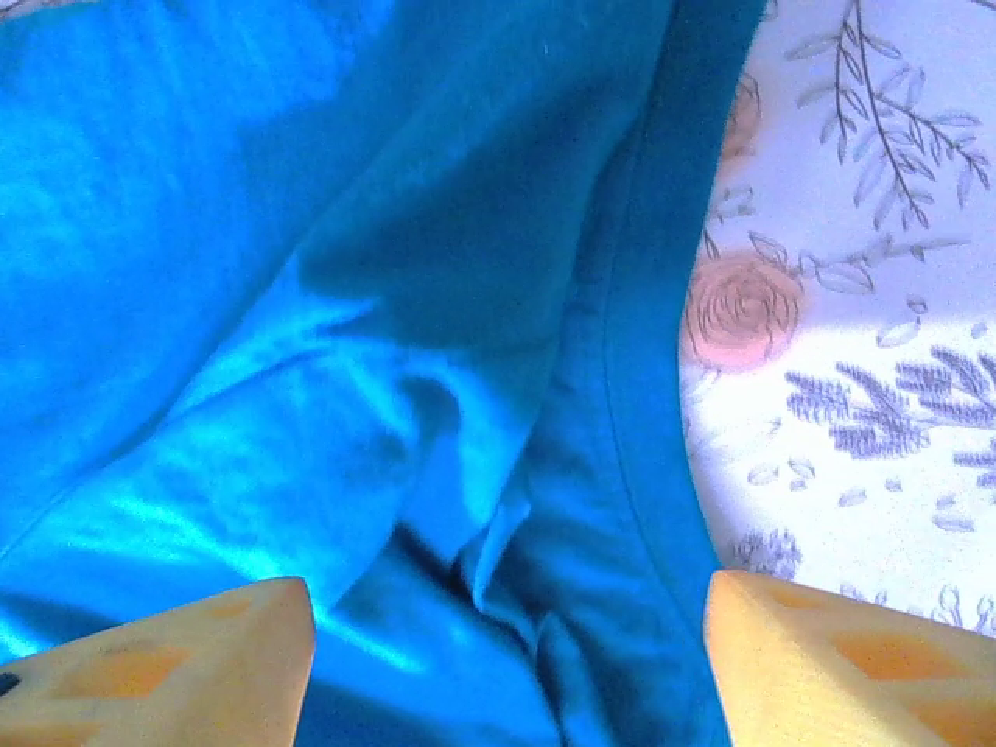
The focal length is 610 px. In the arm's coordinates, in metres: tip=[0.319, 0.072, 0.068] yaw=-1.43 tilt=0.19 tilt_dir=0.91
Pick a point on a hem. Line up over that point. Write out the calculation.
Hem: pixel (638, 360)
Going straight down, the gripper lands at: (531, 483)
Offset right in the picture ≈ 0.023 m
Offset up in the picture ≈ 0.024 m
Picture right, in the arm's axes = (cos(yaw), sin(yaw)) = (cos(-1.43), sin(-1.43)) = (0.140, -0.990)
Picture up, in the arm's axes = (-sin(yaw), cos(yaw)) = (0.990, 0.140)
Move = offset right * picture right + offset up * picture up = 0.023 * (0.140, -0.990) + 0.024 * (0.990, 0.140) = (0.027, -0.019) m
Goal = tip + move = (0.319, 0.072) + (0.027, -0.019) = (0.346, 0.053) m
Length of the move = sqrt(0.027^2 + (-0.019)^2) = 0.033 m
Lined up already (within 0.02 m)? 0.033 >= 0.02, so no
